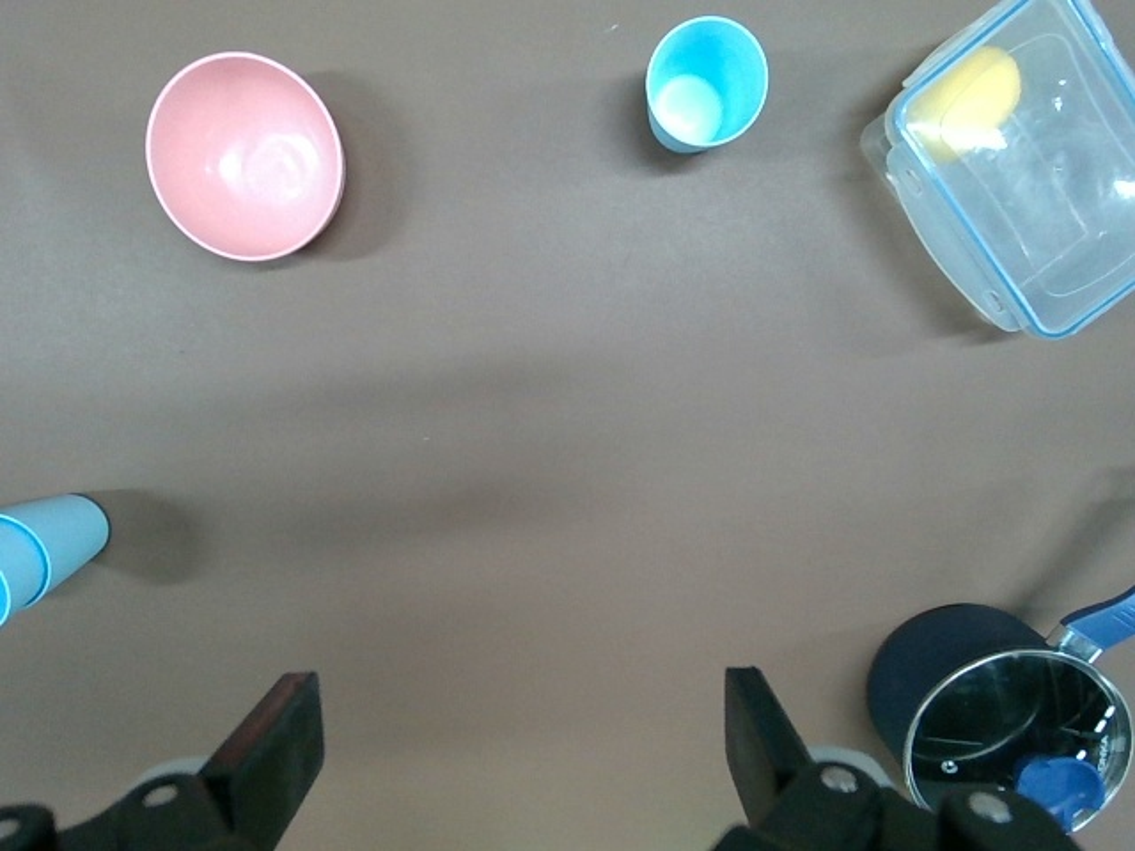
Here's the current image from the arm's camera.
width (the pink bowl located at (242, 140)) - 5.1 inches.
